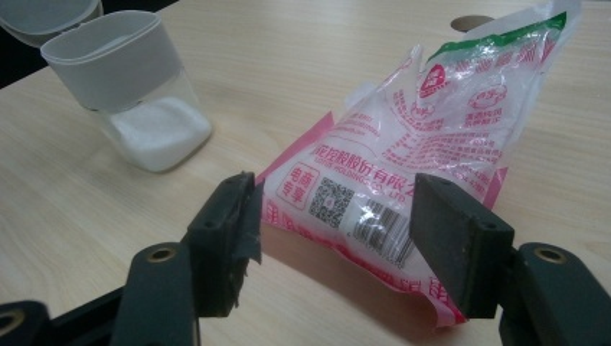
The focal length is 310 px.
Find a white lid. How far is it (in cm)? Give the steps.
Position in the image: (113, 59)
Edge pixels: (66, 84), (166, 36)
Size in the image = sqrt((166 - 66)^2 + (84 - 36)^2) = 111 px
True size ≈ 7.5 cm
Distance from the camera = focal length * true size / size in the image = 310 * 7.5 / 111 = 20.9 cm
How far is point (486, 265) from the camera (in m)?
0.069
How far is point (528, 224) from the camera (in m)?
0.184
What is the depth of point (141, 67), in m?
0.212
